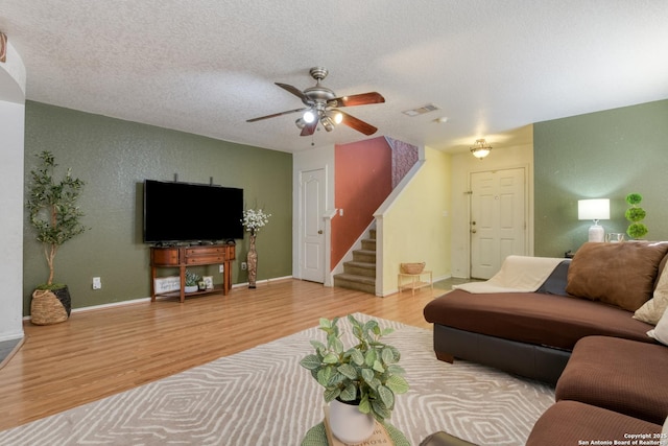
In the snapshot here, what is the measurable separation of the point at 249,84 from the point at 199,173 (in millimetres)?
2360

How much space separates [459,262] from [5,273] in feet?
22.0

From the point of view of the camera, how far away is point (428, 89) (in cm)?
326

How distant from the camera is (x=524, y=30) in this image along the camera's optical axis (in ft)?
7.38

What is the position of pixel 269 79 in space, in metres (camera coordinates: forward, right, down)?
(3.01, -0.61, -1.37)

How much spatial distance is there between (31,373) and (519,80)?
190 inches

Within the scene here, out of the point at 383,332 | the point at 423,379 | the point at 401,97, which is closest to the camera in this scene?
the point at 383,332

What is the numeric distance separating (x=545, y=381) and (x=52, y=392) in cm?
334

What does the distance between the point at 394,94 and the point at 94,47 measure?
2.68m

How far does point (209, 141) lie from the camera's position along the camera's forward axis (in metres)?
5.10

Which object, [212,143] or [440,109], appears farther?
[212,143]

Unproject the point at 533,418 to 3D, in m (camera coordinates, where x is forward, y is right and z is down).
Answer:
(1.83, 1.16, 1.14)

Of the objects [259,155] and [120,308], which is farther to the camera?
[259,155]

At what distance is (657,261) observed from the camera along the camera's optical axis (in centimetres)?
227

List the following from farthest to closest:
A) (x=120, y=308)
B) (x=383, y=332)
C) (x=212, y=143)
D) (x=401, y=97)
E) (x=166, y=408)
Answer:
(x=212, y=143) → (x=120, y=308) → (x=401, y=97) → (x=166, y=408) → (x=383, y=332)

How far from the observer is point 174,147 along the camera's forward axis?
4.72 metres

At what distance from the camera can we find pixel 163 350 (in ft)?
9.15

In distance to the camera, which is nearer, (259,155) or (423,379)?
(423,379)

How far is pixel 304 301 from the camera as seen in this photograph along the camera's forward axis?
4.54 m

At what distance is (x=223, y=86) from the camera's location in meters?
3.17

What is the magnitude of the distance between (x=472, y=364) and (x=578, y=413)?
1.51 m

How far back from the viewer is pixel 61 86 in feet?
10.4

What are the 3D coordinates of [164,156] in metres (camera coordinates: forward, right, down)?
(4.61, -2.48, -0.98)
